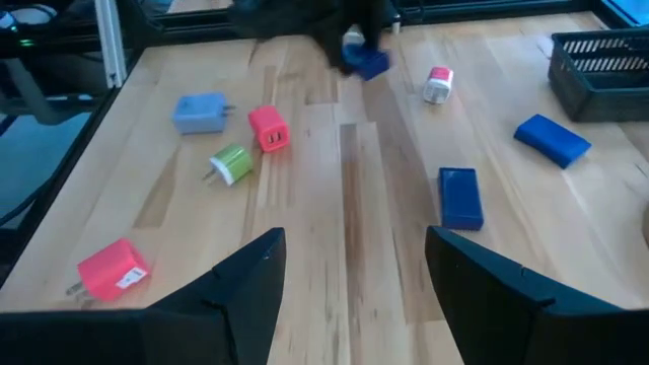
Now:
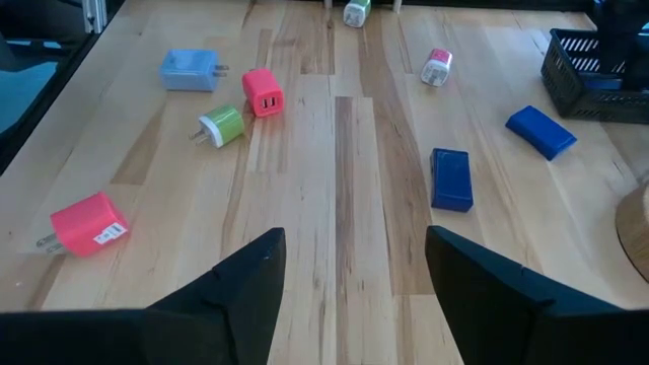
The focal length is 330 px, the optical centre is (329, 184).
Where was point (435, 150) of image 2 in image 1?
[441, 170]
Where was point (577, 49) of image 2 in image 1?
[583, 50]
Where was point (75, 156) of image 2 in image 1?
[100, 205]
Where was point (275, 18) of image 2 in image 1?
[278, 54]
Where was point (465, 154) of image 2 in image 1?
[473, 171]
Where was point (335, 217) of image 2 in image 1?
[344, 246]
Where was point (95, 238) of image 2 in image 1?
[118, 283]
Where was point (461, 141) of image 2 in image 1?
[469, 157]
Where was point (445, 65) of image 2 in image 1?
[446, 82]
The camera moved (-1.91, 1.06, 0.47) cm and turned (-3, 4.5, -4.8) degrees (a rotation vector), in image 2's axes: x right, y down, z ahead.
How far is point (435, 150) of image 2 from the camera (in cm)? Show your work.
Match in image 1: (441, 170)
Lens distortion: small
With the camera's turn undone = (441, 170) rotated by (3, -4.5, 4.8) degrees = (415, 161)
Shift in x = 415 − 435 = -20 px
Pixels from centre = 415 − 329 = 86 px
Depth = (focal length × move right − pixels from centre × move ahead) / shift = (330 × (-1.91) − 86 × 0.47) / (-20) = (-630.3 − 40.42) / (-20) = -670.72 / (-20) = 33.5 cm
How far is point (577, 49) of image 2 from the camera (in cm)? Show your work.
Match in image 1: (583, 50)
Lens distortion: small
With the camera's turn undone = (583, 50) rotated by (3, -4.5, 4.8) degrees = (559, 58)
Shift in x = 559 − 577 = -18 px
Pixels from centre = 559 − 329 = 230 px
Depth = (focal length × move right − pixels from centre × move ahead) / shift = (330 × (-1.91) − 230 × 0.47) / (-18) = (-630.3 − 108.1) / (-18) = -738.4 / (-18) = 41.0 cm
